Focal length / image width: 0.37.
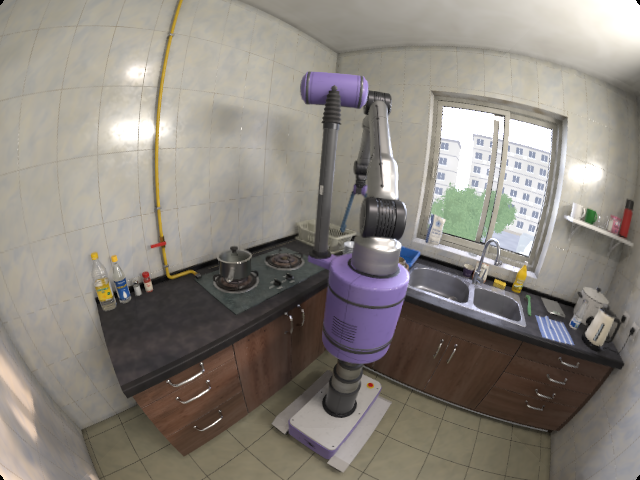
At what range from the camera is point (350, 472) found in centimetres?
85.8

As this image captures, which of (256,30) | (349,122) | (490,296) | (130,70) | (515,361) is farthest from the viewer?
(349,122)

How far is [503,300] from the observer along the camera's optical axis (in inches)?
47.91

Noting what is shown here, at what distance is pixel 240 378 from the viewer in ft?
3.239

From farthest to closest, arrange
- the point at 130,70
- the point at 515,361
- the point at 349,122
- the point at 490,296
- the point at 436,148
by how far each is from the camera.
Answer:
the point at 349,122 → the point at 436,148 → the point at 490,296 → the point at 515,361 → the point at 130,70

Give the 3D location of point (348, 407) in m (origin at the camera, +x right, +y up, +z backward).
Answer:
(0.149, -0.874, -1.030)

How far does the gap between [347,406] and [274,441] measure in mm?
515

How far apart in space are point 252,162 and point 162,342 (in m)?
1.136

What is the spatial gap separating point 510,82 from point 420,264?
1.505m

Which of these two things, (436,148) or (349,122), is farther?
(349,122)

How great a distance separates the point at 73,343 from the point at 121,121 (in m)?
1.124

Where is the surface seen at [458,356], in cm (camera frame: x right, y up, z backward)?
(82.4, -69.3, -114.0)

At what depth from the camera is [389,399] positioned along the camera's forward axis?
137.0cm

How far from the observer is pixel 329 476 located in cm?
83.4

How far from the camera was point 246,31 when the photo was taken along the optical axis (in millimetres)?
1011

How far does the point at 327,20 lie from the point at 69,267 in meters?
2.073

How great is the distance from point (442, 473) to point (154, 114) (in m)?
2.451

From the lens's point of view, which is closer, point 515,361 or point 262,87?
point 515,361

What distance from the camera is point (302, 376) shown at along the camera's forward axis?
1555mm

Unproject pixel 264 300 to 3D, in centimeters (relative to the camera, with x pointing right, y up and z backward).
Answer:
(-25.9, -28.2, -107.1)

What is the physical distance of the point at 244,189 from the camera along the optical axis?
4.675 ft

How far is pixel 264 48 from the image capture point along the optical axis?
1.161 metres

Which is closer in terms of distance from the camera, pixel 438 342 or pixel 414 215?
pixel 438 342
